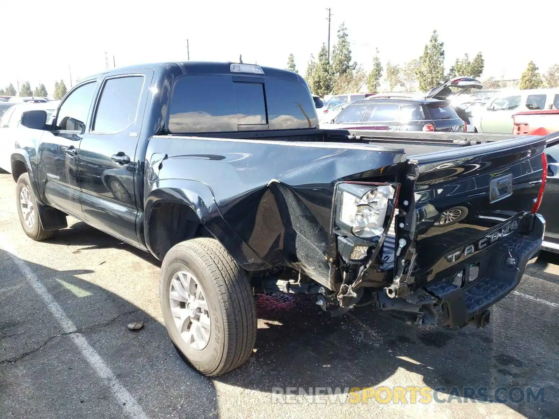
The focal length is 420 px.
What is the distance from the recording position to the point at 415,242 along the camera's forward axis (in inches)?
82.7

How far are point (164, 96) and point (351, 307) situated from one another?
213 cm

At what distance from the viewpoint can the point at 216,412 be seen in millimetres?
2516

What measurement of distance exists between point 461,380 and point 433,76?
41.6 meters

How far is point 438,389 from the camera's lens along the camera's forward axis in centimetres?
273

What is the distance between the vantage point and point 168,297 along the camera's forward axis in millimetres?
3033

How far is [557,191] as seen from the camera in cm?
436

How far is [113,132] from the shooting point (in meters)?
3.59

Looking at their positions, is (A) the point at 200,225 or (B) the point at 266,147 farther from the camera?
(A) the point at 200,225

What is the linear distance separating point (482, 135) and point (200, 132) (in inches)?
94.9

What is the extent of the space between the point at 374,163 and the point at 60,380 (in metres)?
2.45

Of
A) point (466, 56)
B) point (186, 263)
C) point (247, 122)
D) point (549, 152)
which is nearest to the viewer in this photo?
point (186, 263)

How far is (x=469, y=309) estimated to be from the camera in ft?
7.83

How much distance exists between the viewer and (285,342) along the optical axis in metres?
3.23

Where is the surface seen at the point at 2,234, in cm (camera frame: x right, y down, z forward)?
(-381, 35, 579)

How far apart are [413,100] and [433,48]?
119 ft

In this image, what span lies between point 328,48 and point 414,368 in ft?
138

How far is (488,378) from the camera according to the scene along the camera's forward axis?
283 cm

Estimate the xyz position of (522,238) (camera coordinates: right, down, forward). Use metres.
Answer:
(1.71, 0.20, 2.96)

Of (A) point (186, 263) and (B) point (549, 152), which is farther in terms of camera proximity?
(B) point (549, 152)

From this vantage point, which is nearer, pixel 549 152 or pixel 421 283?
pixel 421 283

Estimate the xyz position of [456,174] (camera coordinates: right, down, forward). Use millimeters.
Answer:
(924, -183, 2199)

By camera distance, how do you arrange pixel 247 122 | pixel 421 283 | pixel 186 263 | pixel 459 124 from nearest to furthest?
pixel 421 283 < pixel 186 263 < pixel 247 122 < pixel 459 124
